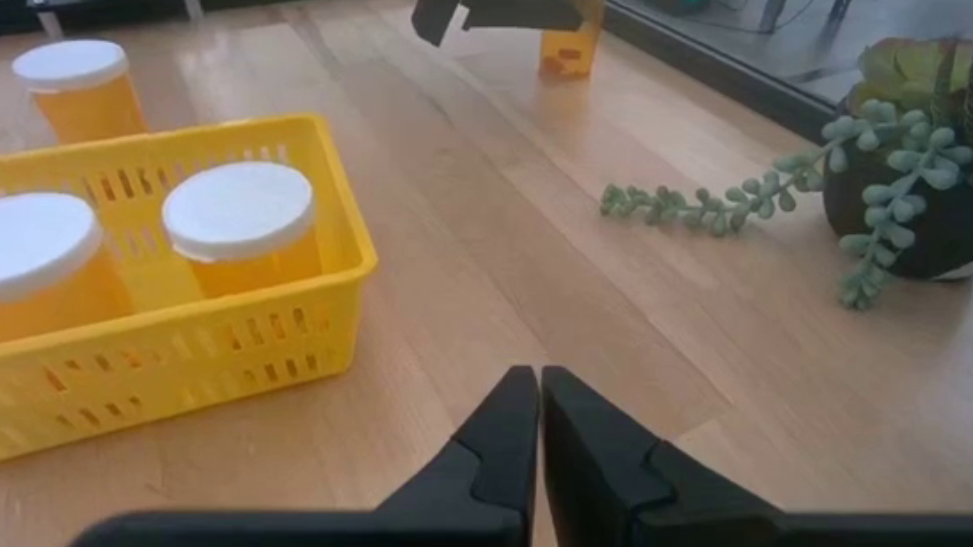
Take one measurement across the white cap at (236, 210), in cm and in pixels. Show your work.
Real size ~ 4.4 cm
Endpoints: (163, 219), (311, 202)
Apparent size = sqrt((311 - 163)**2 + (219 - 202)**2) = 149 px
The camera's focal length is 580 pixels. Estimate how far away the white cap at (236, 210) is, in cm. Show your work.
Depth = focal length * real size / apparent size = 580 * 4.4 / 149 = 17.1 cm
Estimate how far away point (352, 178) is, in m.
0.321
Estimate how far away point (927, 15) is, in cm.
266.2
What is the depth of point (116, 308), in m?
0.187
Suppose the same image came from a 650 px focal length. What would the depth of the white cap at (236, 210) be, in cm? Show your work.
Depth = focal length * real size / apparent size = 650 * 4.4 / 149 = 19.2 cm
